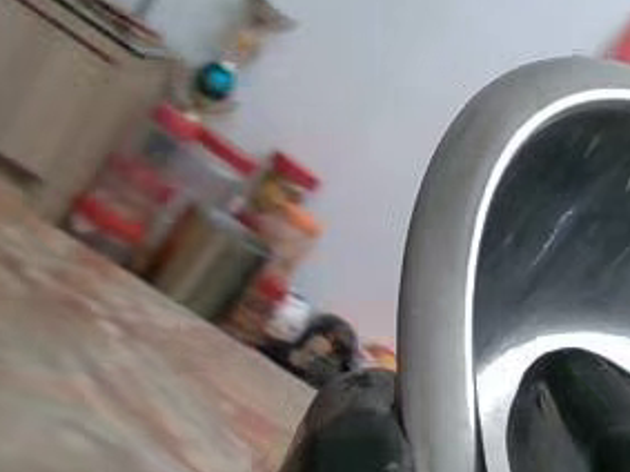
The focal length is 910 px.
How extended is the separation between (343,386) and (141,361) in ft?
2.12

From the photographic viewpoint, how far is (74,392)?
0.59 m

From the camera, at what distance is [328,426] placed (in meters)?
0.08

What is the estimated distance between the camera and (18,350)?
0.60 m

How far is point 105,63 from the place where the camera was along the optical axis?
100.3cm

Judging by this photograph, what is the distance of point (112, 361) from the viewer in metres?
0.68

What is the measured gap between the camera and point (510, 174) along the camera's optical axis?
0.394ft

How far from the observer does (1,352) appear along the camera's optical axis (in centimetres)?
58.4

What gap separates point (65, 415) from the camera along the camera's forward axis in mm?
558

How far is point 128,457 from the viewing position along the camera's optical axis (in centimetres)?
55.9

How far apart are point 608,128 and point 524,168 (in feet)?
0.07

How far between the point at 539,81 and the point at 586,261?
0.04 metres

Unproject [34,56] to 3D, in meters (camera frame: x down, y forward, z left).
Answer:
(-0.183, 0.996, 0.289)

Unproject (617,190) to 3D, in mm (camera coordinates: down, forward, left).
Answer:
(-8, 147, -50)

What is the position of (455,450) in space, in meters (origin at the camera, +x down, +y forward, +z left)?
(0.020, 0.080, -0.013)
